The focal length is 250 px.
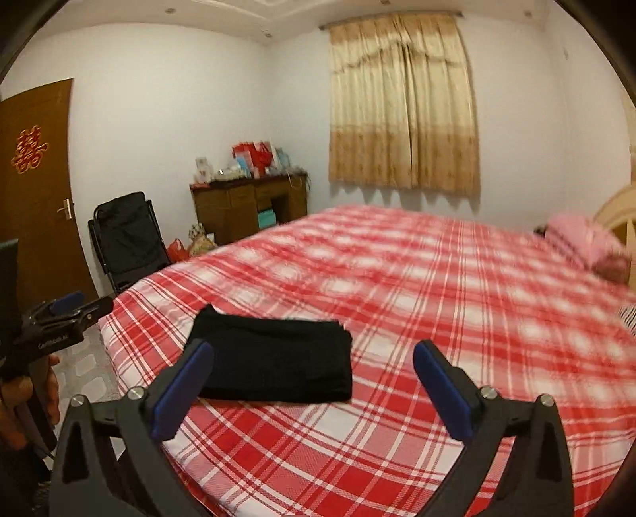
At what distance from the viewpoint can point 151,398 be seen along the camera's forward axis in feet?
0.218

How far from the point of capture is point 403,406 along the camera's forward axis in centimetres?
26.8

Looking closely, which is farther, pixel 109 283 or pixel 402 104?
pixel 402 104

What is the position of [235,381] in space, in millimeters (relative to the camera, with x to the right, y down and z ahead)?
(-107, 158, 314)

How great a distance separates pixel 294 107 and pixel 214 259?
2564 mm

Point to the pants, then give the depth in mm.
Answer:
(274, 358), 349 mm

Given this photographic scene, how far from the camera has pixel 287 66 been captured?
2.211 m

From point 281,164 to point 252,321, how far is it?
2.593 meters

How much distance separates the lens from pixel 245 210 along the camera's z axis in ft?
6.714

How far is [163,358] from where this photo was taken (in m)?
0.352

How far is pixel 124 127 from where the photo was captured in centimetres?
133.3

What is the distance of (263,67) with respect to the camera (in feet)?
7.523

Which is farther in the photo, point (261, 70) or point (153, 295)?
point (261, 70)

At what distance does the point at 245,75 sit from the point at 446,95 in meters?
2.235

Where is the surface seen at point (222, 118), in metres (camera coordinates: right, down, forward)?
(-0.944, -1.640, 2.119)

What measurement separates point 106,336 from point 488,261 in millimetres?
1112

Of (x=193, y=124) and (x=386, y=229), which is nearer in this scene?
(x=386, y=229)

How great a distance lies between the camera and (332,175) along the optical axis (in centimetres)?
245.4
